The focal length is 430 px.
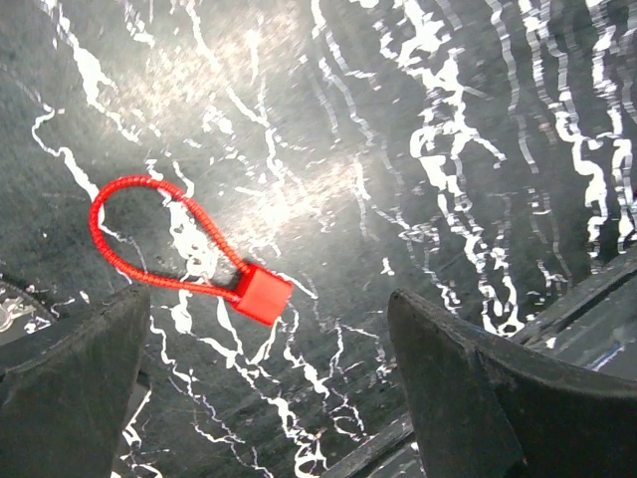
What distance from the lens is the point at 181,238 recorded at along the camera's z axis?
0.273 m

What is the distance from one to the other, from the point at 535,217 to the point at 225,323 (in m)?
0.286

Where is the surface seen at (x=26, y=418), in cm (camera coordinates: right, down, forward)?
(-5.2, 3.2, 7.0)

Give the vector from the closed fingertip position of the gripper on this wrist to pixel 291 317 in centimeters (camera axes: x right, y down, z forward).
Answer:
(-0.3, 3.8, 16.9)

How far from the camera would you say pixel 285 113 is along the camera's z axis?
0.287 m

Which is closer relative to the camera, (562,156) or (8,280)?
(8,280)

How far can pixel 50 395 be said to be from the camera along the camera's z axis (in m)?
0.078

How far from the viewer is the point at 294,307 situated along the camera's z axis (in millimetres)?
317

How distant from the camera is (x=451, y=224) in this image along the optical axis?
1.184 ft

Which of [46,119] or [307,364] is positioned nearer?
[46,119]

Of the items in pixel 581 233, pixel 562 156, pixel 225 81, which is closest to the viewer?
pixel 225 81

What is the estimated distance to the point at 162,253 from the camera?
0.885 feet

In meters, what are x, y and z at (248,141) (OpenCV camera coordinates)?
(-0.047, -0.064, 0.280)

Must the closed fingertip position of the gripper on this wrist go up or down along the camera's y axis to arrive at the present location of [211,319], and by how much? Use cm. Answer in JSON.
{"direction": "down", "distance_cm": 3.6}

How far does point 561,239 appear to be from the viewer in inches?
16.40

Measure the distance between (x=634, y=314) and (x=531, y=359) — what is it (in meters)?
0.493

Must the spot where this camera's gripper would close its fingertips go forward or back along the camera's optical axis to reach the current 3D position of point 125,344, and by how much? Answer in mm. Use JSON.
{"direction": "back", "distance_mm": 27}

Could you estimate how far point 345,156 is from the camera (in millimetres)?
311

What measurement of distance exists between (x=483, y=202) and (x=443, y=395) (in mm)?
293

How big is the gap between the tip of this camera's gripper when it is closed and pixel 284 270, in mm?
160

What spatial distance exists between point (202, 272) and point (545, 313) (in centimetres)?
32.9

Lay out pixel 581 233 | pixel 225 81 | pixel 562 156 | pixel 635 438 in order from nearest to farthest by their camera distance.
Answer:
pixel 635 438 < pixel 225 81 < pixel 562 156 < pixel 581 233

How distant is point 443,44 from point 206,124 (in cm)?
18.7

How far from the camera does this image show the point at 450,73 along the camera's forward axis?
13.14 inches

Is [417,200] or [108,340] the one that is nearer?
[108,340]

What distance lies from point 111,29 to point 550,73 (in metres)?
0.338

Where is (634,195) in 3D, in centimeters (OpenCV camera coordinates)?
(30.4, -4.2, 44.6)
